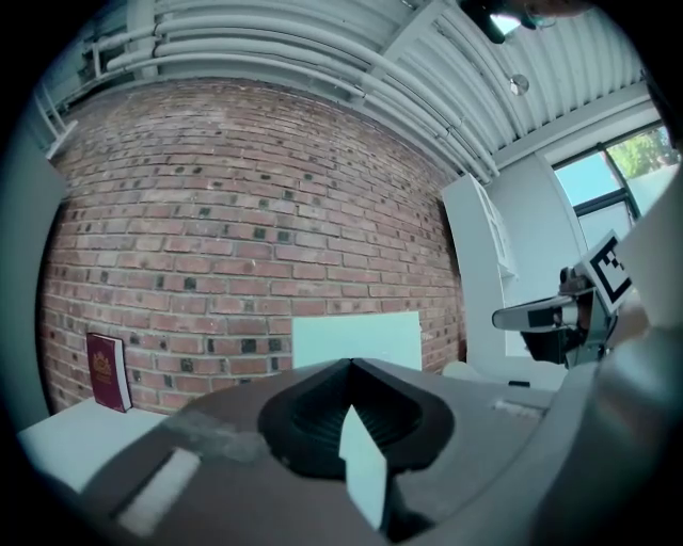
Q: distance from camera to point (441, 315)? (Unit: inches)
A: Approximately 32.5 in
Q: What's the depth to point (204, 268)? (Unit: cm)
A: Approximately 38.0 cm
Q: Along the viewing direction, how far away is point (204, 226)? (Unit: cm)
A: Approximately 39.4 cm
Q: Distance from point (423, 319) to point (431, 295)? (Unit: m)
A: Approximately 0.150 m
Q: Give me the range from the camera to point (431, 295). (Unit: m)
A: Approximately 0.811 m
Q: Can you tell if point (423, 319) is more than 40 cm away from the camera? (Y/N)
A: Y
